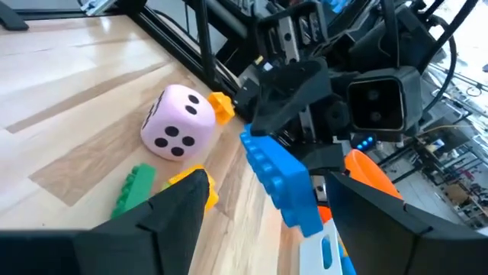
Query: If the hand keeps moving straight where it points, how far until the fingertips are level with the green block at (x=136, y=188), in mm?
Result: approx. 127 mm
Query: Looking at this frame, how far are the fingertips from the yellow block at (x=219, y=100), in mm?
Result: approx. 415 mm
Query: how far is the green block at (x=136, y=188) off the gripper line vertically in the hand cam
Measure in mm.
Result: down: 84 mm
Query: From the jaws, how far left or right is the green block at (x=136, y=188), in mm?
Result: left: 124 mm
